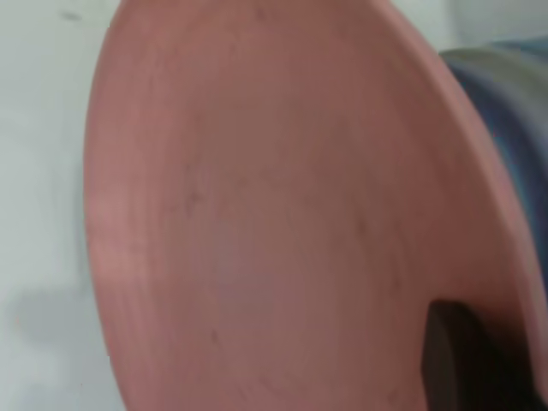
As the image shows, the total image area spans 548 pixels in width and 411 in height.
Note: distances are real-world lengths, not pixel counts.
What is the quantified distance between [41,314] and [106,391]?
0.06m

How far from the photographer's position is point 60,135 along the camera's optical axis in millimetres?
332

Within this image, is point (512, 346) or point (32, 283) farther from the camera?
point (32, 283)

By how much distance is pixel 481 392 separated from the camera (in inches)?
3.45

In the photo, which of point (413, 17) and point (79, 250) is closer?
point (79, 250)

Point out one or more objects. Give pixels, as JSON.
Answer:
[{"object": "pink plate", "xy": [282, 206]}]

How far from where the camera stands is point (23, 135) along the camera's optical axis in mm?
323

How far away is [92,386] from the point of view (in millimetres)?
323

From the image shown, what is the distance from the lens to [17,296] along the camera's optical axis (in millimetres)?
311

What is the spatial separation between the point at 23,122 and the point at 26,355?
0.463 feet

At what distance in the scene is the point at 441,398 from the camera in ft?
0.29

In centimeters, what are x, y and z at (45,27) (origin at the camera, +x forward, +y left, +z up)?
(33.6, 14.3, 11.7)

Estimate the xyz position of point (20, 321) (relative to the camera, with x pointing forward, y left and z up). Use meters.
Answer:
(0.310, 0.147, -0.066)

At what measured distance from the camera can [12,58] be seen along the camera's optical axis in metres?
0.33

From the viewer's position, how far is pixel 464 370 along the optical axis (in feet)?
0.31

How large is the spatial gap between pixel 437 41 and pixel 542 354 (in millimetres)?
413
